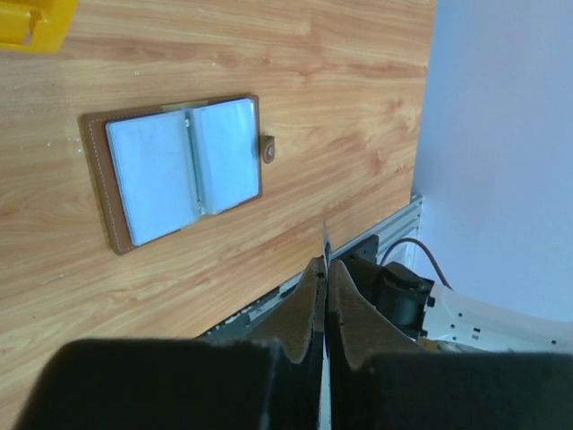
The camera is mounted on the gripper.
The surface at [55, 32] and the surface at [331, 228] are 40.8 cm apart.
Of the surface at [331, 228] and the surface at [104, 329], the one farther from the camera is the surface at [331, 228].
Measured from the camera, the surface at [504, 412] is 2.8 cm away.
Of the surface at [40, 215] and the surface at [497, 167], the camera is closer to the surface at [40, 215].
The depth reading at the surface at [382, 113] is 58.1 cm.
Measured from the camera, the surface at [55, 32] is 20.8 cm away.
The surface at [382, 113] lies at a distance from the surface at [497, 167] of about 27.8 cm.
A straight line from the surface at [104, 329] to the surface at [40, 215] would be 10.6 cm long.
